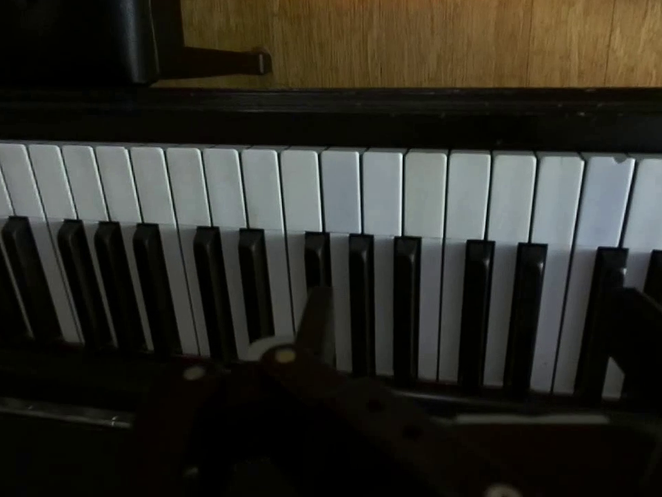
How far is the point at x=145, y=174 located from the point at x=321, y=189?
A: 4.3 inches
B: 2.8 inches
A
Depth order question: does the point at x=336, y=187 come after the point at x=563, y=37 going away from the camera?
A: Yes
B: No
B
Say which is more distant from the camera: the point at x=525, y=25 or the point at x=145, y=174.
A: the point at x=525, y=25
B: the point at x=145, y=174
A
What's the spatial distance between the point at x=552, y=104 and the point at x=525, y=25?
A: 16.9 inches
B: 28.8 inches
B
Identify whichever of the point at x=39, y=228 and the point at x=552, y=104 lies farther from the camera.
A: the point at x=552, y=104
B: the point at x=39, y=228
B
